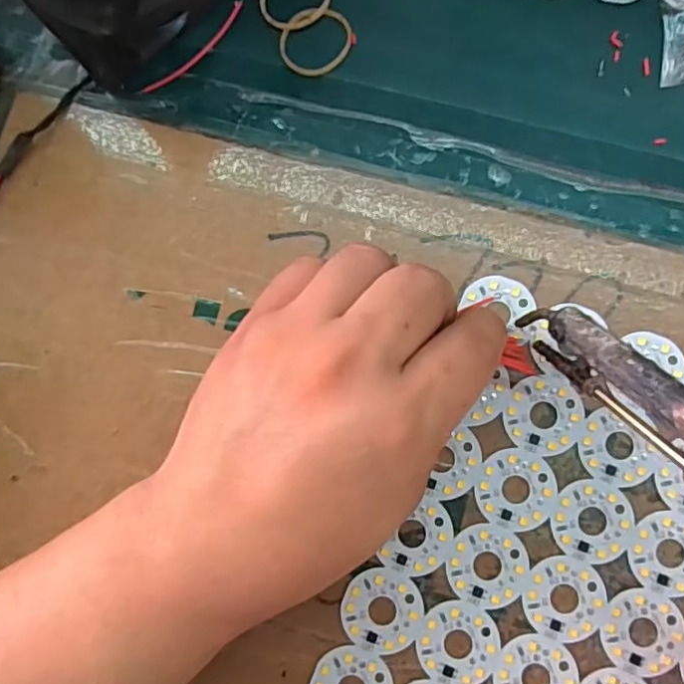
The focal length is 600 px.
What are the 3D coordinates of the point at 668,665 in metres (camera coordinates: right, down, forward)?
(0.121, 0.119, 0.219)

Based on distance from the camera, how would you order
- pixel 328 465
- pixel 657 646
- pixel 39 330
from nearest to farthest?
pixel 328 465 < pixel 657 646 < pixel 39 330

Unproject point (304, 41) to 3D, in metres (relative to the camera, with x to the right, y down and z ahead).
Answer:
(-0.016, -0.131, 0.264)

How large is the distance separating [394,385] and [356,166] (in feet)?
0.40

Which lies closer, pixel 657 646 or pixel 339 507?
pixel 339 507

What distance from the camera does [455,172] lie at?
0.25 meters

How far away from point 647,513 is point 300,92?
8.77 inches

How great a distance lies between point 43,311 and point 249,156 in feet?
0.35

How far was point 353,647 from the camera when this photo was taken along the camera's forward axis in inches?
8.98

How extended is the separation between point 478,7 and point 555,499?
0.21 metres

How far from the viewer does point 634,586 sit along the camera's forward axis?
0.22m

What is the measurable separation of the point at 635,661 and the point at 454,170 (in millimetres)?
202

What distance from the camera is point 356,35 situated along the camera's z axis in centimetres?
26.3

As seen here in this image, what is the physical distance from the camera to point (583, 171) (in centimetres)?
24.7

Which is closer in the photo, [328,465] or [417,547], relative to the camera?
[328,465]

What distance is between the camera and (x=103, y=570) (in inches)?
7.11

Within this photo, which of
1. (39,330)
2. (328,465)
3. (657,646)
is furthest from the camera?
(39,330)

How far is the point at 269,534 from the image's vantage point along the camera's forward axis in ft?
0.56

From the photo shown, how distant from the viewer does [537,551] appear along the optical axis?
0.23 meters

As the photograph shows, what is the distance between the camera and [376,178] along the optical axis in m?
0.25

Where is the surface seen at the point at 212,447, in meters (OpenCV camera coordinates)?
(-0.038, 0.031, 0.179)

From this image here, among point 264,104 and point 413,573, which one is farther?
point 264,104
